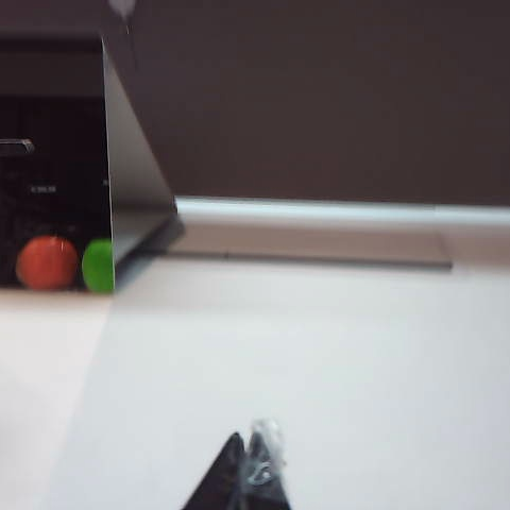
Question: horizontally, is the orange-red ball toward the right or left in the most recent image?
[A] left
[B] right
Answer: [A] left

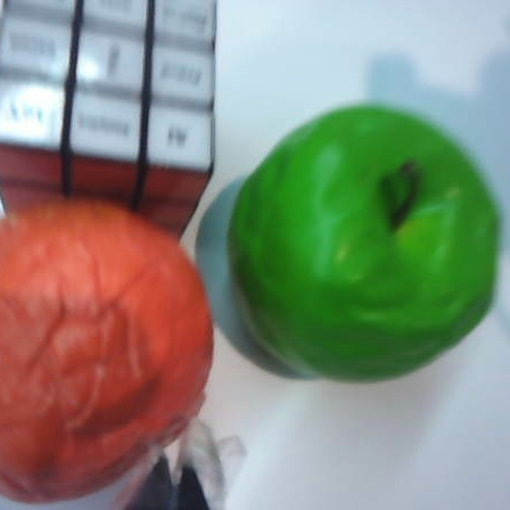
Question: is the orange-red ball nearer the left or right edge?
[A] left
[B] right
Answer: [A] left

